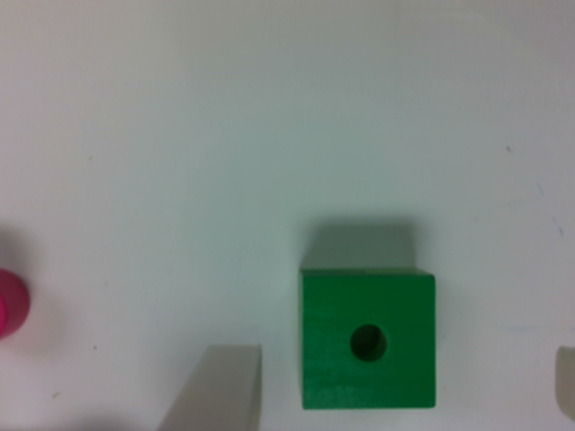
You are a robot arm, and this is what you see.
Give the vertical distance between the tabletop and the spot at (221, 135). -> 0.0 inches.
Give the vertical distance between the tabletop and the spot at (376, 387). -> 1.2 inches.
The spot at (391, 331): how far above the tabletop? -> 1.2 inches.
